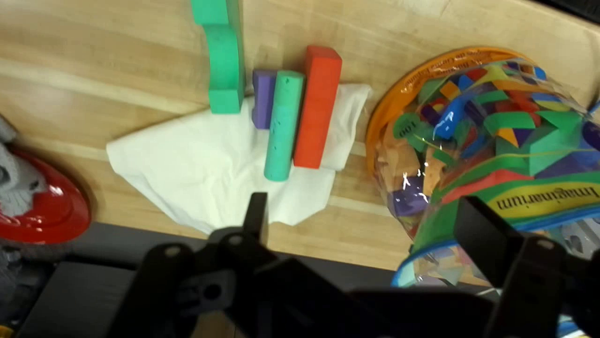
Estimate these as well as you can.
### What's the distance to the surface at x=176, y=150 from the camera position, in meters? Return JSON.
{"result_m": 0.529}

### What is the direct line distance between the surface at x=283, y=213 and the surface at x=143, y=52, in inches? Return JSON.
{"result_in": 14.0}

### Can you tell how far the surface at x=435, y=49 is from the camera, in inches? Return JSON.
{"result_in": 18.7}

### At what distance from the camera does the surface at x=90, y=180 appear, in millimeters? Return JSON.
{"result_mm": 604}

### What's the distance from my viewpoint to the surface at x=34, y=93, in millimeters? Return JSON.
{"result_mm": 504}

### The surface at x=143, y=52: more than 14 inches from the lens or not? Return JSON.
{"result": true}

